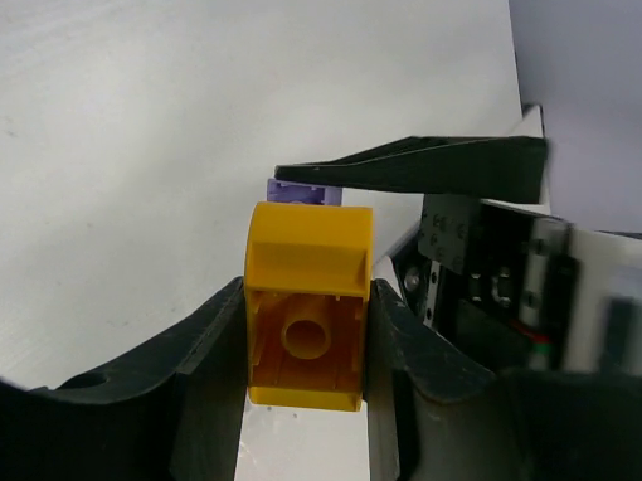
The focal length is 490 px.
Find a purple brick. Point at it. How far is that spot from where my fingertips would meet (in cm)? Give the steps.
Where the fingertips would meet: at (303, 289), depth ≈ 14.9 cm
Purple brick: at (281, 190), depth ≈ 23.5 cm
Forward = object depth − fingertip depth = 23.5 − 14.9 = 8.6 cm
Right of the fingertips ≈ -1.4 cm
Down from the fingertips ≈ -3.7 cm
Distance = √(forward² + right² + down²) = √(8.6² + (-1.4)² + (-3.7)²) = 9.5 cm
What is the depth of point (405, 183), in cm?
20.0
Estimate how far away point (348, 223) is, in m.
0.124
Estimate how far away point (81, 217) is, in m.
0.302
